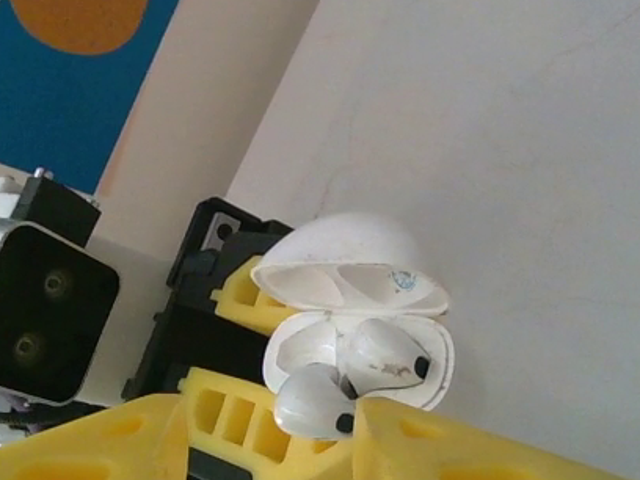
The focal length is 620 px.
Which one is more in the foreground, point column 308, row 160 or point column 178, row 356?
point column 178, row 356
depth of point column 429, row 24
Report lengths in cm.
49.7
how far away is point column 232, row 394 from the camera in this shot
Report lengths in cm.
15.8
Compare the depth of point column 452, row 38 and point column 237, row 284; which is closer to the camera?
point column 237, row 284
